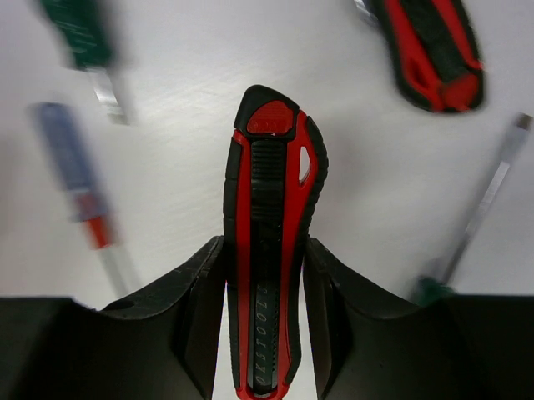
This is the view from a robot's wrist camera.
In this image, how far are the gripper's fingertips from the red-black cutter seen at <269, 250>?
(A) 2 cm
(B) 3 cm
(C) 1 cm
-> (B) 3 cm
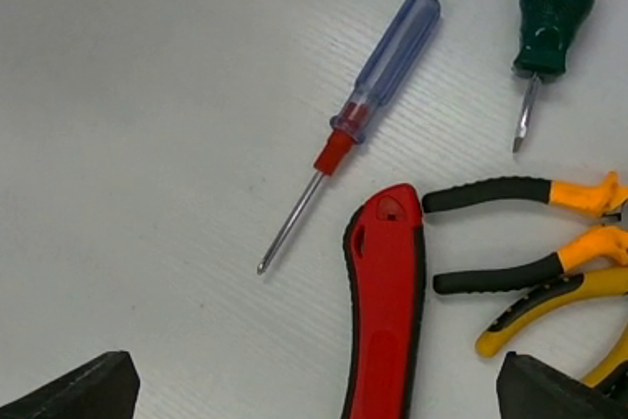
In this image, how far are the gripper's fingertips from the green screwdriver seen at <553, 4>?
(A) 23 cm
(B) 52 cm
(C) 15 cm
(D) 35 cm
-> (A) 23 cm
